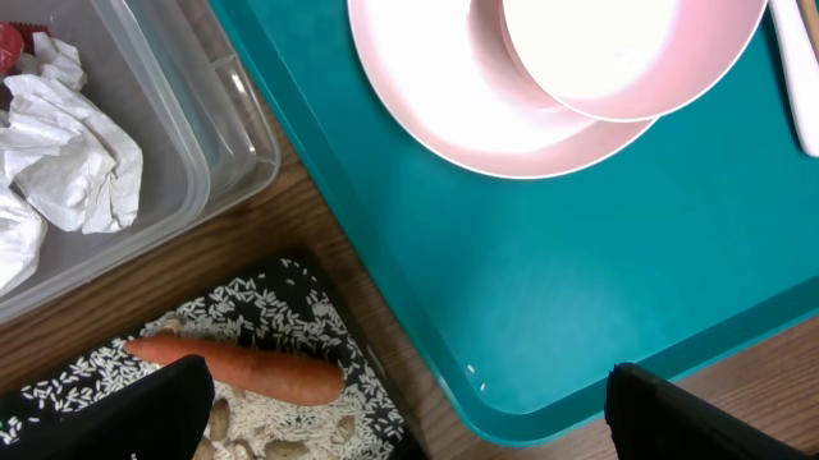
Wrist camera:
Can you confirm the carrot seen at (302, 381) lies to the right of the end effector?
A) No
B) Yes
A) No
Is the gripper going to be short of the carrot seen at (302, 381) even after moving 20 cm in the direction it points?
A) No
B) Yes
A) No
up or down in the picture so the gripper points at the carrot seen at (302, 381)
A) down
B) up
A) down
